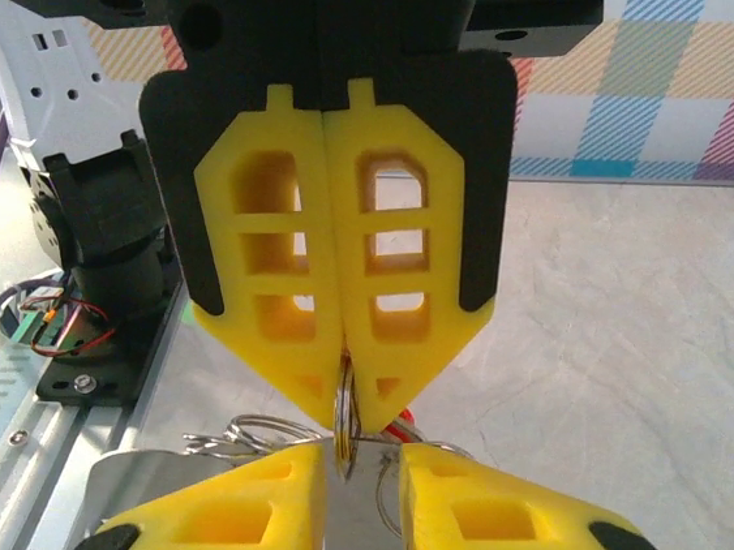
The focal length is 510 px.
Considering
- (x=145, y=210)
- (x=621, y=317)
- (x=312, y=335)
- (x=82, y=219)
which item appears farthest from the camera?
(x=621, y=317)

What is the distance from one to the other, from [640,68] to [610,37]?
60mm

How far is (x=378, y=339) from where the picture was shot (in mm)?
90

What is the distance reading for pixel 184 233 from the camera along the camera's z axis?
0.270 ft

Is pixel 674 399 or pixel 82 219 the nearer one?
pixel 82 219

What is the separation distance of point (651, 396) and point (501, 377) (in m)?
0.109

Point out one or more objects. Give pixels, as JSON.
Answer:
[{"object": "keyring", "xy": [346, 420]}]

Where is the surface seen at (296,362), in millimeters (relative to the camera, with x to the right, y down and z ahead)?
(-13, 16, 93)

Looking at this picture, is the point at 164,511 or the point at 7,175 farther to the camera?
the point at 7,175

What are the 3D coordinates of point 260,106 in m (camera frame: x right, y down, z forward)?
(-0.015, -0.024, 0.073)

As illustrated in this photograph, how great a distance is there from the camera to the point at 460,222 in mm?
78

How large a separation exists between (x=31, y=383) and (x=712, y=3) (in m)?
0.766

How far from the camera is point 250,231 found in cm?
8.1

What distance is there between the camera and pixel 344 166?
75 millimetres

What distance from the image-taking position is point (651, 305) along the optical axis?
1.490 feet

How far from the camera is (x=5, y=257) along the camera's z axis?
468 mm

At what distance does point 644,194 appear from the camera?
60.4cm

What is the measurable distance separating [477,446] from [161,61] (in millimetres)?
548
